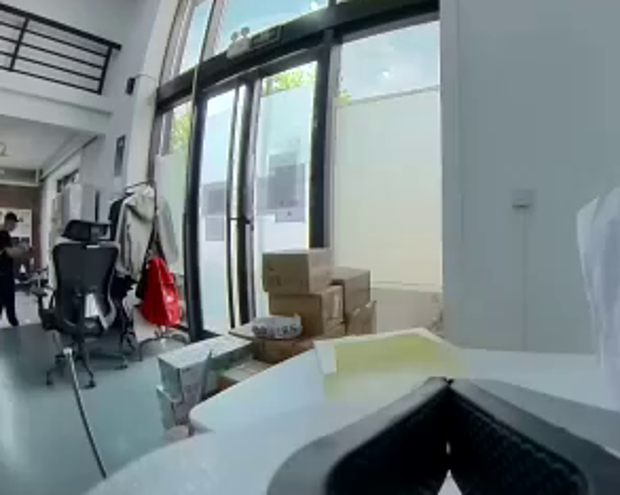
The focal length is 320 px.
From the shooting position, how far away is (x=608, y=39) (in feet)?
2.621

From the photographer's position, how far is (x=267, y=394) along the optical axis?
70.3cm

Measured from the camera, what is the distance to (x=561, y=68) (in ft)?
3.145

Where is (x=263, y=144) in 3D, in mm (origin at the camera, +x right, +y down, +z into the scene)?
(-393, -802, 2586)

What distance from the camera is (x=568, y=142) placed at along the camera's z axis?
0.975 meters

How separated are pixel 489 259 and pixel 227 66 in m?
2.788

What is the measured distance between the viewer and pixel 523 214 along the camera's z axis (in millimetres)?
1122

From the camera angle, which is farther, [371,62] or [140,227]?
[140,227]

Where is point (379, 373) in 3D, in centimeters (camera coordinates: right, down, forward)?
(15.1, 30.3, 73.5)

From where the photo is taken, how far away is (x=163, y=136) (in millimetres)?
3727

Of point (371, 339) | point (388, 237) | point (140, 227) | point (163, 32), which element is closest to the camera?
point (371, 339)

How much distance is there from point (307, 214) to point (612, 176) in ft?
6.038

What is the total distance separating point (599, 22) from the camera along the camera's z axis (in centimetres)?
81.1

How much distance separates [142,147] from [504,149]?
3.840m

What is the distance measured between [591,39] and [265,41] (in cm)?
237.4

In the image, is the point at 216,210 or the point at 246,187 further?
the point at 216,210

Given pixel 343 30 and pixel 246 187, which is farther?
pixel 246 187

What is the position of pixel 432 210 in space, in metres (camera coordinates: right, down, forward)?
(0.665, -0.206, 1.670)

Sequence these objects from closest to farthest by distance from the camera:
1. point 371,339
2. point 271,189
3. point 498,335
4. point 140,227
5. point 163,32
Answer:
point 371,339 → point 498,335 → point 271,189 → point 140,227 → point 163,32

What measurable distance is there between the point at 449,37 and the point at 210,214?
243.8cm

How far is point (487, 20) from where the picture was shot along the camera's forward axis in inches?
45.72

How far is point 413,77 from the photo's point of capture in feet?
5.717

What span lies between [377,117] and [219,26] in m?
2.427
